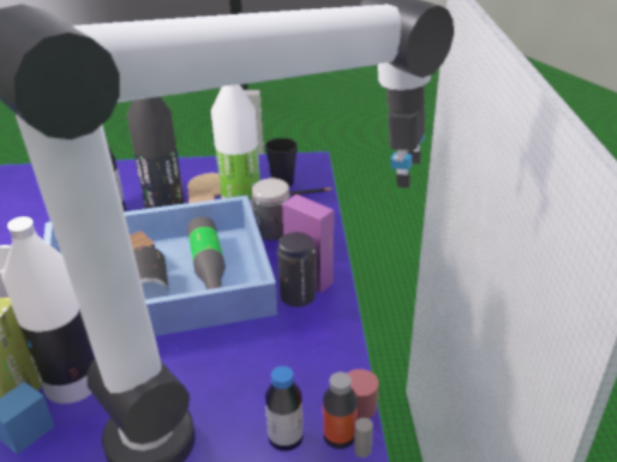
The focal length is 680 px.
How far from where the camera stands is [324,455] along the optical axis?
0.98 meters

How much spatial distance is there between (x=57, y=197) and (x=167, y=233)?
71.8cm

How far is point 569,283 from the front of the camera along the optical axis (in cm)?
96.1

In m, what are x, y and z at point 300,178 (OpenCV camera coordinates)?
(-0.020, -0.124, 1.639)

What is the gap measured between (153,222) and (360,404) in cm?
62.5

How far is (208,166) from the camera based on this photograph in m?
1.70

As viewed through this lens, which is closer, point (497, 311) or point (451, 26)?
point (451, 26)

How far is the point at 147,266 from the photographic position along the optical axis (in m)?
1.24

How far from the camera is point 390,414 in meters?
2.23

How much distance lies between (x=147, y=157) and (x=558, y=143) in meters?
0.81

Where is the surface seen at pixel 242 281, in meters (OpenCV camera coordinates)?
(-0.128, 0.099, 1.312)

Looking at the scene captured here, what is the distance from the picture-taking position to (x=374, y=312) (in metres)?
2.65

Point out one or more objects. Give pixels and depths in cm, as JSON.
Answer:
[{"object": "jar", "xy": [270, 208], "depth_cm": 137.6}, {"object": "bottle", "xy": [339, 411], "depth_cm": 94.0}]

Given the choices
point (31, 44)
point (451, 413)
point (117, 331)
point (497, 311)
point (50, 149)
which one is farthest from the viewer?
point (451, 413)

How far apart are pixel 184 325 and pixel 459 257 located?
675 millimetres

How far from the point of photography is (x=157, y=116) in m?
1.37

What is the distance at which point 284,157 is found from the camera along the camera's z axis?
154.7cm

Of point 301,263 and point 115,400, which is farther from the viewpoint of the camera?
point 301,263
